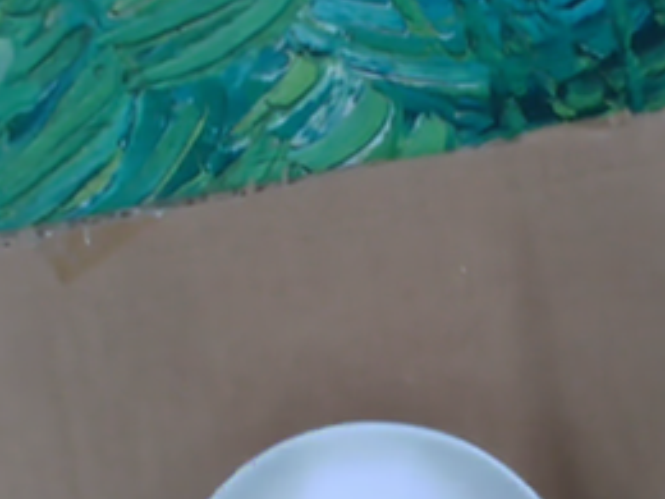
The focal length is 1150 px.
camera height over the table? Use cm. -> It's 29.4 cm up.
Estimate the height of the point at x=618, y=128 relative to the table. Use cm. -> It's 0.0 cm up.
